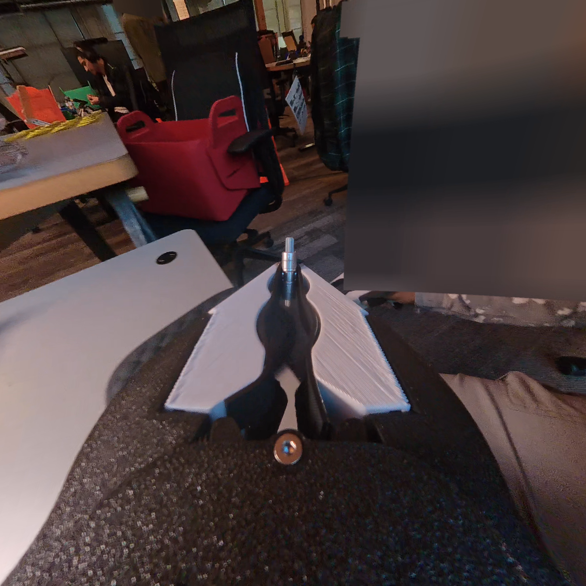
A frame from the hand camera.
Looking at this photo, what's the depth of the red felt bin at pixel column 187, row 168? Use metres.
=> 0.734 metres
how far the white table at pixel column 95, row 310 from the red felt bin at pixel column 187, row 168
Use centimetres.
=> 56.1 centimetres
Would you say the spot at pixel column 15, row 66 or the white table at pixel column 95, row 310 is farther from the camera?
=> The spot at pixel column 15, row 66
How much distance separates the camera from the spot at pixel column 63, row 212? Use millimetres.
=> 1191 millimetres
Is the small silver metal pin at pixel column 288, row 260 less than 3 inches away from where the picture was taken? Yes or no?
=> No
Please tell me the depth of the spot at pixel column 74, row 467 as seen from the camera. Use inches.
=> 7.2 inches
